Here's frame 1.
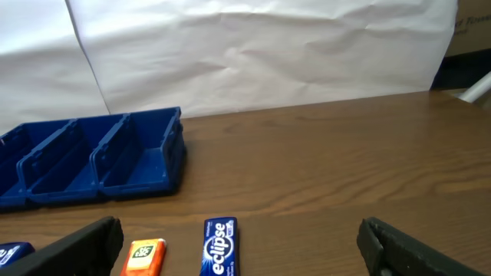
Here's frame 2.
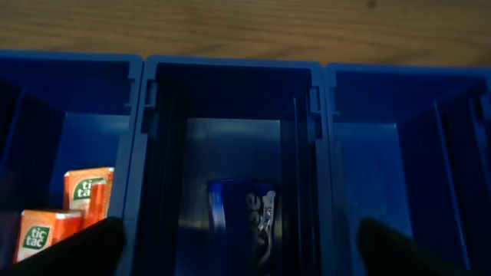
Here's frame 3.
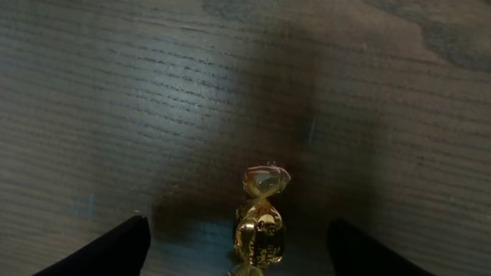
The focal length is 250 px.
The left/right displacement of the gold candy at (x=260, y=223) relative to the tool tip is 0.2 in to the right.
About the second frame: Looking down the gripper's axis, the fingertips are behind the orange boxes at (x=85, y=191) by 2.5 in.
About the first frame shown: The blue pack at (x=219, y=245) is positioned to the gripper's left.
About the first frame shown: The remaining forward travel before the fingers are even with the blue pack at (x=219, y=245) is 4.2 in.
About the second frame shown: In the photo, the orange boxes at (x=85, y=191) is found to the left of the gripper.
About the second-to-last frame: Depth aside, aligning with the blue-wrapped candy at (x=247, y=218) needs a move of 0.0 in to the right and 2.1 in down.
